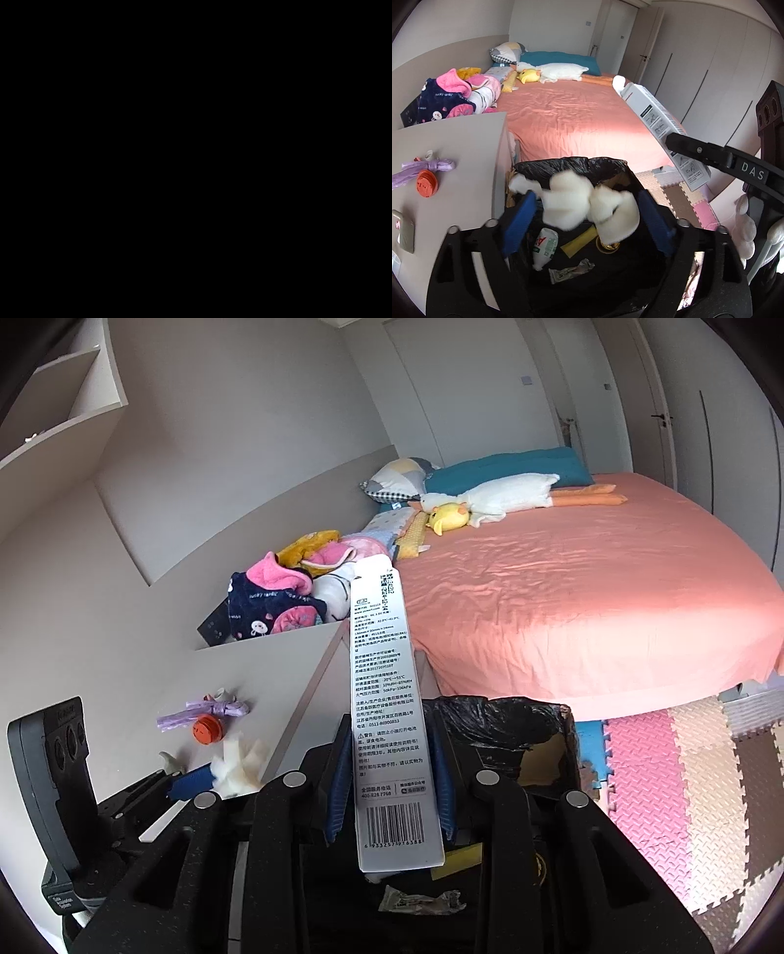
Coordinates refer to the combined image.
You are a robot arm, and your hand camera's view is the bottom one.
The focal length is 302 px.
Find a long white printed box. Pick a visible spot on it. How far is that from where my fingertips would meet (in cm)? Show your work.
Where the fingertips would meet: at (395, 731), depth ~ 12.9 cm
Long white printed box: at (382, 685), depth ~ 11.6 cm
Ahead = object depth - fingertip depth = 11.6 - 12.9 = -1.3 cm
Right of the fingertips ~ -0.5 cm
Down from the fingertips ~ -2.2 cm
Total distance = sqrt(ahead**2 + right**2 + down**2) = sqrt((-1.3)**2 + (-0.5)**2 + (-2.2)**2) = 2.6 cm
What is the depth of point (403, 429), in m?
2.24
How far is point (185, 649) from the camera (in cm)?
66.2
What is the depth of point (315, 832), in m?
0.07
